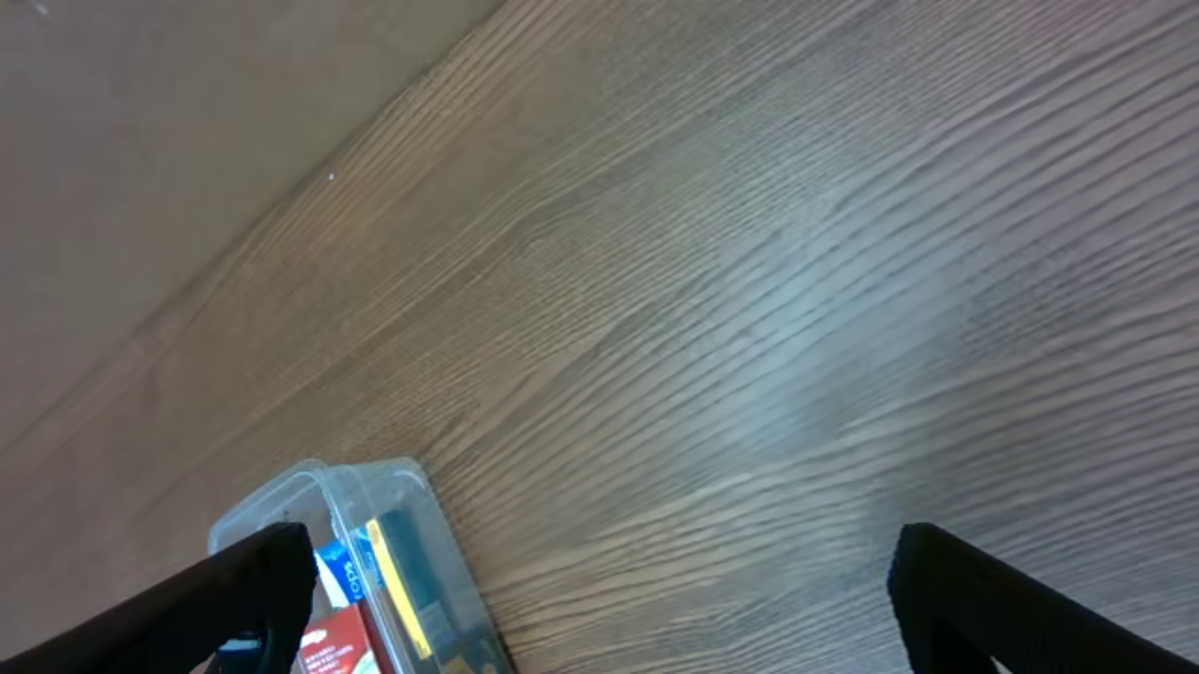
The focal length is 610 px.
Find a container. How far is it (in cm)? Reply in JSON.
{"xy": [368, 502], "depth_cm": 41.3}
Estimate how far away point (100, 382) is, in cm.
66.6
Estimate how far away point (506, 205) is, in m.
0.443
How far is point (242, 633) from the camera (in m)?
0.079
